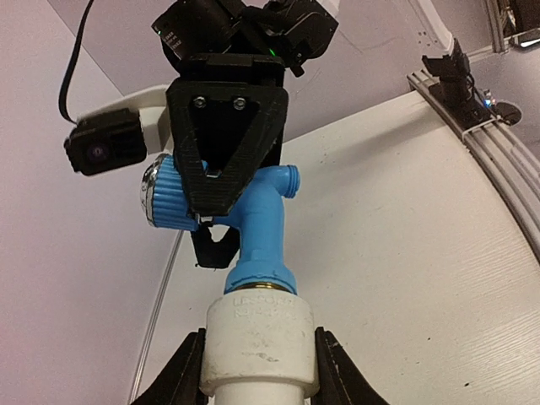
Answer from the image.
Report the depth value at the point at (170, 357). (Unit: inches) 19.0
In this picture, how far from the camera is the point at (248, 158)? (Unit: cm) 13.2
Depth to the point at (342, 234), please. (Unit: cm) 48.2
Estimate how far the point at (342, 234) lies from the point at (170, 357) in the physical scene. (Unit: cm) 40.5
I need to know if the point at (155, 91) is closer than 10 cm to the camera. No.
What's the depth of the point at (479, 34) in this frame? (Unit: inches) 21.5
